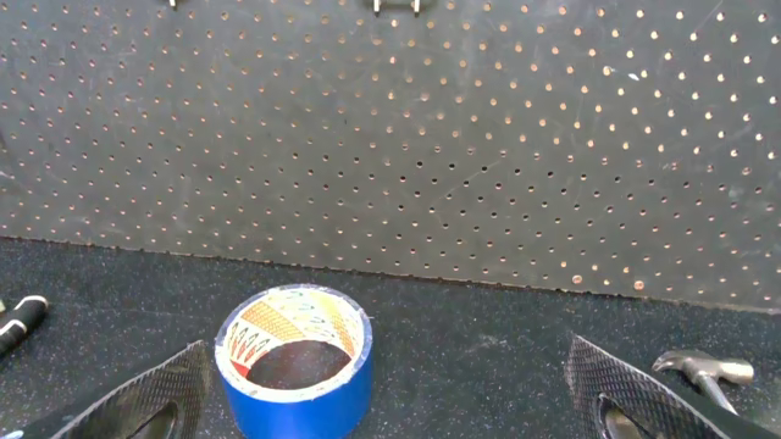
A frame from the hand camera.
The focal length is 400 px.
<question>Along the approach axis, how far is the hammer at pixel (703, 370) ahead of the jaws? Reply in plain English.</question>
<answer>Around 11.5 centimeters to go.</answer>
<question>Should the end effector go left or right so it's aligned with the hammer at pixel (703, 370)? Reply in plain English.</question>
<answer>For the hammer at pixel (703, 370), it's right.</answer>
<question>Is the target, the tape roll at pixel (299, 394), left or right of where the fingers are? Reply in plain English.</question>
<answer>Easy: left.</answer>
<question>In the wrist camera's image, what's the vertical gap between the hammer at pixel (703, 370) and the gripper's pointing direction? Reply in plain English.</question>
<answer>A correction of 13.5 centimeters down.</answer>
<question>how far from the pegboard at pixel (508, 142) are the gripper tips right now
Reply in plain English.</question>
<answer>Close to 24.1 centimeters.</answer>
